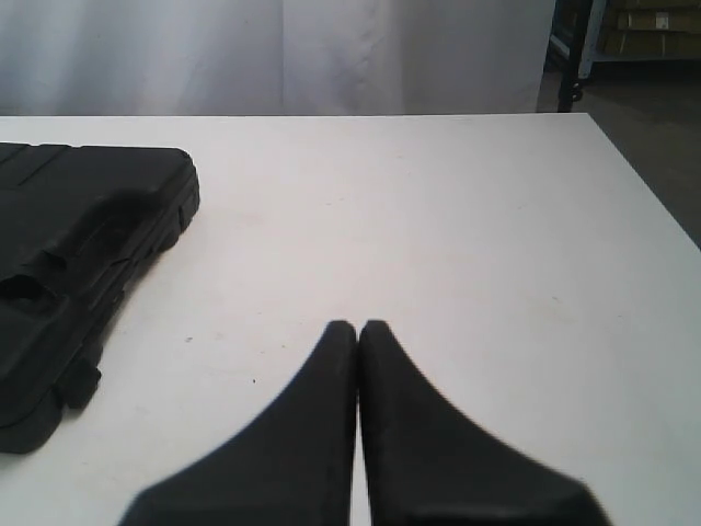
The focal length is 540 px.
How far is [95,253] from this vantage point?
38.9 cm

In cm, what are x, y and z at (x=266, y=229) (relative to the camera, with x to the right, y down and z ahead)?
(-7.2, -0.9, 46.8)

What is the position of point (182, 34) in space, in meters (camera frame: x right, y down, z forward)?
(-0.241, -0.297, 0.787)

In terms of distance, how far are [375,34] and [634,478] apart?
0.639 meters

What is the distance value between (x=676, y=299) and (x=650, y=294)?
17 mm

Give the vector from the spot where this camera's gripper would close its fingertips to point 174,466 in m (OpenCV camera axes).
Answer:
(-0.094, 0.087, 0.169)

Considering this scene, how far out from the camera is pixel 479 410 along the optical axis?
31.5 centimetres

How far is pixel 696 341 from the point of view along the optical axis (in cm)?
35.6

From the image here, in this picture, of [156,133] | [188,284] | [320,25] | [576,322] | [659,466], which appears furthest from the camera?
[320,25]

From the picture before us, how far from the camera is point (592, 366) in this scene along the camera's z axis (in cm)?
34.0

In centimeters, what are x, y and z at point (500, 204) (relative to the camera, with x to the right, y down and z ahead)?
(13.8, -3.2, 49.5)

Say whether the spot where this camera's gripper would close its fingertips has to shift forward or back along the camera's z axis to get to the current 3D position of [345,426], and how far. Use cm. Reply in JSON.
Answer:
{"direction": "back", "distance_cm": 4.4}

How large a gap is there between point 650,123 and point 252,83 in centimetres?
199.8

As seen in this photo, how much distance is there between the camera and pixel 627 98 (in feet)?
8.117

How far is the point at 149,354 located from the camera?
35.4 centimetres

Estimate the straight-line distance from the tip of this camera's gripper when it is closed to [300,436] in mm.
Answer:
50

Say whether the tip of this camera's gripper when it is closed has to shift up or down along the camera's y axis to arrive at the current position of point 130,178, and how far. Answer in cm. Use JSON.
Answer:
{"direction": "up", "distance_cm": 8.3}

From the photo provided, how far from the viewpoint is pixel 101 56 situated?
80.7cm

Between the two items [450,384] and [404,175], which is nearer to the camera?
[450,384]

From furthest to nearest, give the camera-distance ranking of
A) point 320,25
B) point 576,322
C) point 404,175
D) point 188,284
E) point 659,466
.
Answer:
point 320,25 → point 404,175 → point 188,284 → point 576,322 → point 659,466

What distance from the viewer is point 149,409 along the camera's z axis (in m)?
0.319

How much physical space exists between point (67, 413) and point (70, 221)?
0.441ft

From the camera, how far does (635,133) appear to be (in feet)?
7.129

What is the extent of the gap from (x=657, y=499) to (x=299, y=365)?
205 millimetres

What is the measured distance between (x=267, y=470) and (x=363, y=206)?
0.438 metres

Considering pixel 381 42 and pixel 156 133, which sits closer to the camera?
pixel 156 133

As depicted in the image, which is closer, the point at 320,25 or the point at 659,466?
the point at 659,466
